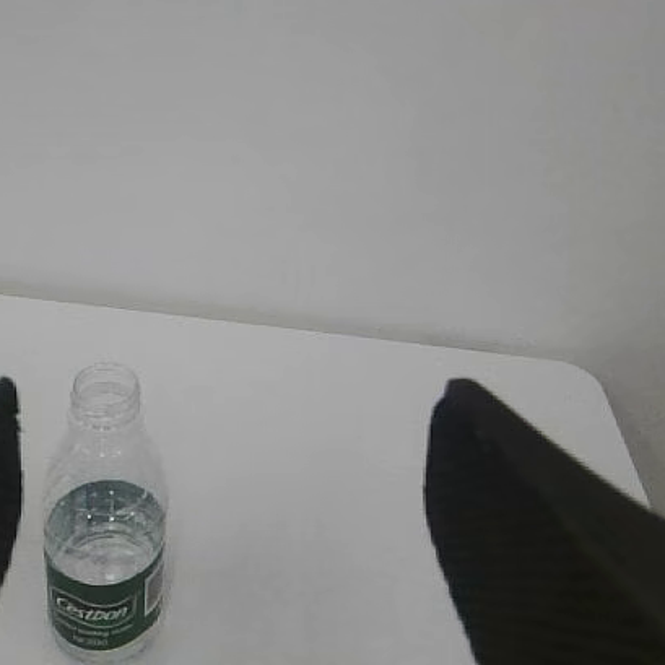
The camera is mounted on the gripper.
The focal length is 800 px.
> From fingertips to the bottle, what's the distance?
about 263 mm
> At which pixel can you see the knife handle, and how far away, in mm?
no knife handle in this image
